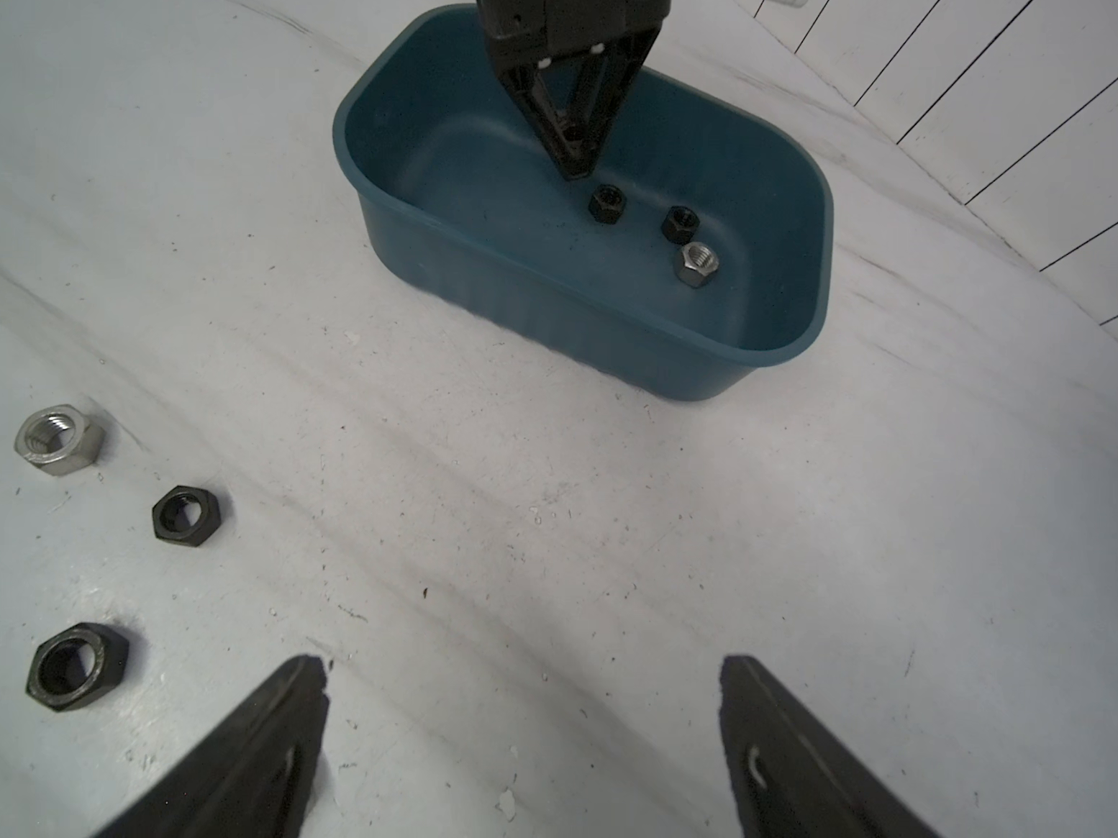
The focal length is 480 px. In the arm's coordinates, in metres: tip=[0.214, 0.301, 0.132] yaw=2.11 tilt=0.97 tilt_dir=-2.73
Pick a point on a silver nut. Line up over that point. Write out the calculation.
Silver nut: pixel (60, 437)
Spot straight below the gripper: (472, 685)
Offset right in the picture ≈ -0.182 m
Offset up in the picture ≈ 0.084 m
Picture right, in the arm's axes = (cos(yaw), sin(yaw)) = (cos(2.11), sin(2.11)) = (-0.513, 0.858)
Picture up, in the arm's axes = (-sin(yaw), cos(yaw)) = (-0.858, -0.513)
Move = offset right · picture right + offset up · picture up = -0.182 · (-0.513, 0.858) + 0.084 · (-0.858, -0.513) = (0.021, -0.199) m
Goal = tip + move = (0.214, 0.301) + (0.021, -0.199) = (0.235, 0.102) m
Distance to move = √(0.021² + (-0.199)²) = 0.200 m
Already lined up (within 0.02 m)? 0.200 ≥ 0.02, so no
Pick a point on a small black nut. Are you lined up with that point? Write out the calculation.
Small black nut: pixel (683, 221)
Spot straight below the gripper: (472, 685)
Offset right in the picture ≈ 0.123 m
Offset up in the picture ≈ 0.256 m
Picture right, in the arm's axes = (cos(yaw), sin(yaw)) = (cos(2.11), sin(2.11)) = (-0.513, 0.858)
Picture up, in the arm's axes = (-sin(yaw), cos(yaw)) = (-0.858, -0.513)
Move = offset right · picture right + offset up · picture up = 0.123 · (-0.513, 0.858) + 0.256 · (-0.858, -0.513) = (-0.283, -0.026) m
Goal = tip + move = (0.214, 0.301) + (-0.283, -0.026) = (-0.069, 0.275) m
Distance to move = √((-0.283)² + (-0.026)²) = 0.284 m
Lined up (within 0.02 m)? 0.284 ≥ 0.02, so no
